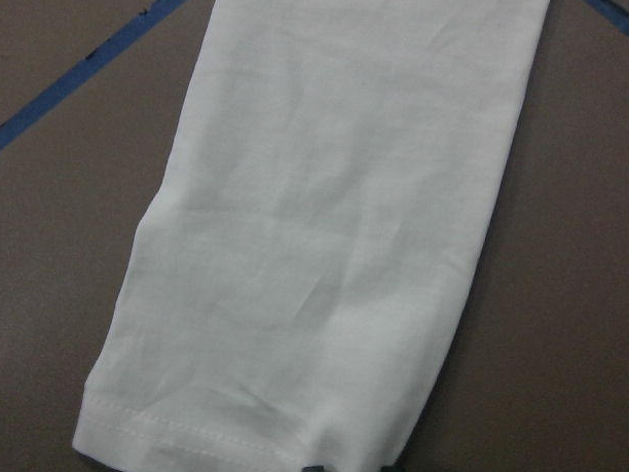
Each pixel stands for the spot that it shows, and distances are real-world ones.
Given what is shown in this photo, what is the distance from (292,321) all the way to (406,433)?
0.168 ft

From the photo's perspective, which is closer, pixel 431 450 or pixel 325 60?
pixel 431 450

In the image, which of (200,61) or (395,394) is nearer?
(395,394)

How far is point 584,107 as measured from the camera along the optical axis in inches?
6.69

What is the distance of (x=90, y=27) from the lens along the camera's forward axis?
0.209 metres

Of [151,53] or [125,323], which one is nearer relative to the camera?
[125,323]

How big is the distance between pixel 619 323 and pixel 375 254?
81 mm

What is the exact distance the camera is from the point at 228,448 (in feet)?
0.519

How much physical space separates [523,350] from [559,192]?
5.6 centimetres

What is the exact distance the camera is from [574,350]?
15.3 centimetres

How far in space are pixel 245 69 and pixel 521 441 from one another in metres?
0.166

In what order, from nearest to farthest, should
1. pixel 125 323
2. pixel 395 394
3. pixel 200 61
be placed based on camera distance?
pixel 395 394
pixel 125 323
pixel 200 61

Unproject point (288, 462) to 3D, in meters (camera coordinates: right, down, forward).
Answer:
(-0.008, 0.073, 0.155)

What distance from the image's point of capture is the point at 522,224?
16.4 cm

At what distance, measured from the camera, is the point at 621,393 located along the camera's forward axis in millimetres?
148

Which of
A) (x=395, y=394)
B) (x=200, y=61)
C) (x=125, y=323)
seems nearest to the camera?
(x=395, y=394)

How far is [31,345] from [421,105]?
172 millimetres

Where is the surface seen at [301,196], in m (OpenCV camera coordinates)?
(-0.005, -0.014, 0.173)

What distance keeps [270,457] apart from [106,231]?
0.104 metres

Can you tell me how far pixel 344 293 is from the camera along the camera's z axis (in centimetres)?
16.3

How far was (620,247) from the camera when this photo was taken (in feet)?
0.518

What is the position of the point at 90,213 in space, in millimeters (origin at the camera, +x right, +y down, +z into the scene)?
(-88, -9, 189)

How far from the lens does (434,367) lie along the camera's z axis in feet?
0.505
